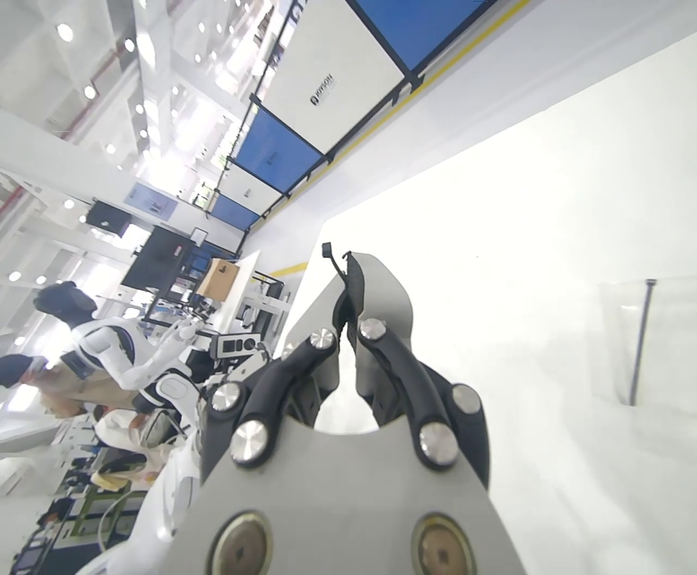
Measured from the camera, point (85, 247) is 4.33 metres away.
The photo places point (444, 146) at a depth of 1.53 metres.
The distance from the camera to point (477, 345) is 0.30 metres.
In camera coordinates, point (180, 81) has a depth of 4.24 metres.
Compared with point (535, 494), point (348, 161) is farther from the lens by 2.38 metres.
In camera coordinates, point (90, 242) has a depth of 4.36 metres.
